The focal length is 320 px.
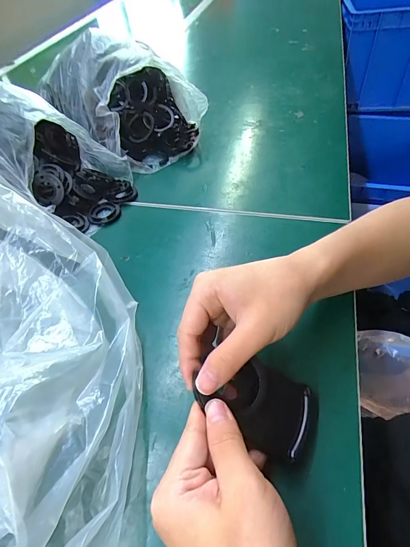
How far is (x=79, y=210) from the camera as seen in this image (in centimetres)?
43.4

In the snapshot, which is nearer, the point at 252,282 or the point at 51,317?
the point at 252,282

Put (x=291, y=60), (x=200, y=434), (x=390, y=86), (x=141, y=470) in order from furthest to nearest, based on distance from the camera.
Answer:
(x=390, y=86) → (x=291, y=60) → (x=141, y=470) → (x=200, y=434)

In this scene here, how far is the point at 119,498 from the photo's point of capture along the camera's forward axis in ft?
0.732

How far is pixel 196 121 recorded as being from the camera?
527 mm

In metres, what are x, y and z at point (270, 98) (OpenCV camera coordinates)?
(0.124, -0.332, 0.612)

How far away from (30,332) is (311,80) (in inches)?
26.80

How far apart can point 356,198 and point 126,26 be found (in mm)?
2257

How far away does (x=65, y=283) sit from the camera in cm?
32.3

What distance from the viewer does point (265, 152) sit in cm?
49.6

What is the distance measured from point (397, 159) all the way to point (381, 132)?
0.107 m

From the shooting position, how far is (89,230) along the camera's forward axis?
0.419 m

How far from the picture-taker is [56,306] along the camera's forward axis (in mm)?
304

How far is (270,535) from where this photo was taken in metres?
0.156

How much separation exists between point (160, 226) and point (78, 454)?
268 mm

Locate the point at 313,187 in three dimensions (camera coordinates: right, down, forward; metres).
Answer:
(0.152, -0.120, 0.451)

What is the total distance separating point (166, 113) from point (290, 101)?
9.49 inches

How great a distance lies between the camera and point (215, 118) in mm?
573

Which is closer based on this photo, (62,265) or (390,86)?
(62,265)

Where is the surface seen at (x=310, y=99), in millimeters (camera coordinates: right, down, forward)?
(196, -322, 596)

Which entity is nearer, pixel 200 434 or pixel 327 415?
pixel 200 434

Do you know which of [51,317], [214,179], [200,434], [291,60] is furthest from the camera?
[291,60]

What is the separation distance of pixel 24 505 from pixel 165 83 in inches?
21.57
